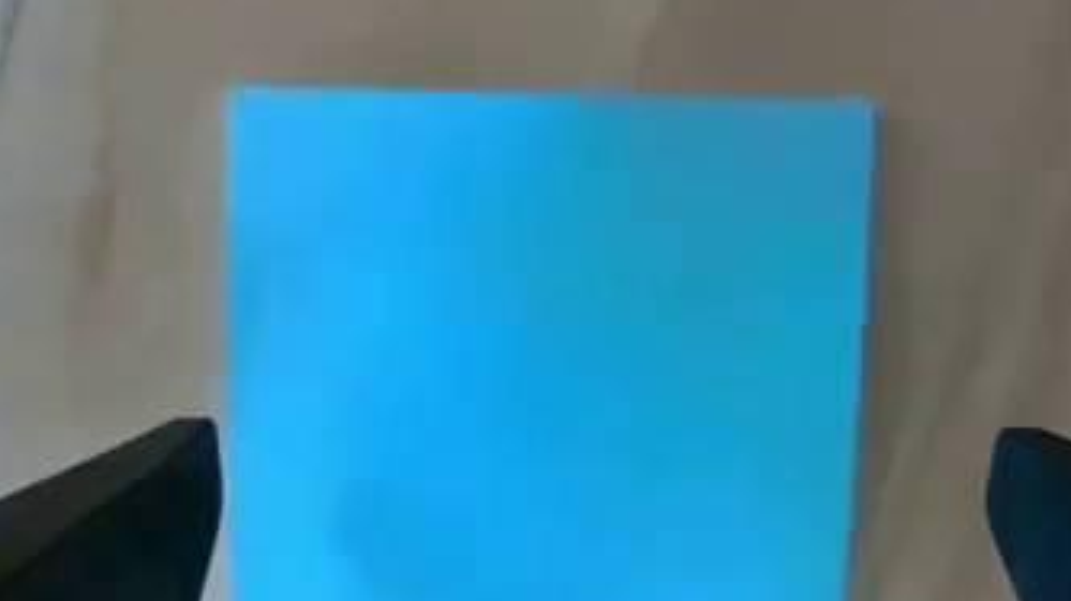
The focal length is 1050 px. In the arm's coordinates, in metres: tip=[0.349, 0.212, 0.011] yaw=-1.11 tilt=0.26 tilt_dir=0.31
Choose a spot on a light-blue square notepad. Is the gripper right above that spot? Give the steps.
Light-blue square notepad: pixel (545, 396)
Where the gripper would land: (611, 436)
Gap right in the image ~ -0.009 m
Gap up in the image ~ 0.005 m
Image right, in the arm's axes = (cos(yaw), sin(yaw)) = (cos(-1.11), sin(-1.11)) = (0.445, -0.896)
Image up, in the arm's axes = (-sin(yaw), cos(yaw)) = (0.896, 0.445)
Move = gap right * image right + gap up * image up = -0.009 * (0.445, -0.896) + 0.005 * (0.896, 0.445) = (0.000, 0.010) m
Goal = tip + move = (0.349, 0.212) + (0.000, 0.010) = (0.349, 0.222) m
Distance to move = sqrt(0.000**2 + 0.010**2) = 0.010 m
Lined up (within 0.02 m)? 0.010 < 0.02, so yes
